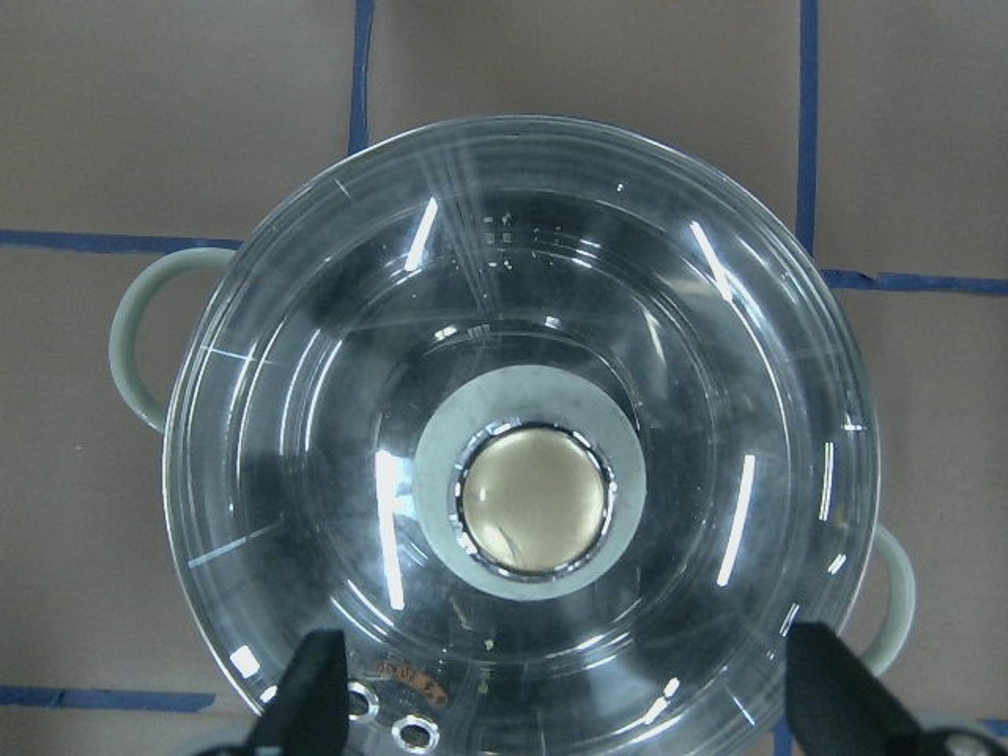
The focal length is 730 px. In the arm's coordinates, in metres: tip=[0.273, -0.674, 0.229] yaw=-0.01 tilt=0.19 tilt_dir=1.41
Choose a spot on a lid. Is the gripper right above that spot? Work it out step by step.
Lid: pixel (523, 421)
Going straight down, the gripper lands at: (547, 602)
Error right in the picture ≈ -0.005 m
Error up in the picture ≈ 0.049 m
Picture right, in the arm's axes = (cos(yaw), sin(yaw)) = (cos(-0.01), sin(-0.01)) = (1.000, -0.010)
Picture up, in the arm's axes = (-sin(yaw), cos(yaw)) = (0.010, 1.000)
Move = error right × picture right + error up × picture up = -0.005 × (1.000, -0.010) + 0.049 × (0.010, 1.000) = (-0.005, 0.049) m
New position = tip + move = (0.273, -0.674) + (-0.005, 0.049) = (0.268, -0.625) m
Length of the move = √((-0.005)² + 0.049²) = 0.049 m
Lined up (within 0.02 m)? 0.049 ≥ 0.02, so no
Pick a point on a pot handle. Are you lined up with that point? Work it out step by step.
Pot handle: pixel (884, 649)
Going straight down, the gripper lands at: (547, 602)
Error right in the picture ≈ 0.127 m
Error up in the picture ≈ -0.036 m
Picture right, in the arm's axes = (cos(yaw), sin(yaw)) = (cos(-0.01), sin(-0.01)) = (1.000, -0.010)
Picture up, in the arm's axes = (-sin(yaw), cos(yaw)) = (0.010, 1.000)
Move = error right × picture right + error up × picture up = 0.127 × (1.000, -0.010) + (-0.036) × (0.010, 1.000) = (0.127, -0.037) m
New position = tip + move = (0.273, -0.674) + (0.127, -0.037) = (0.400, -0.711) m
Length of the move = √(0.127² + (-0.037)²) = 0.132 m
Lined up (within 0.02 m)? 0.132 ≥ 0.02, so no
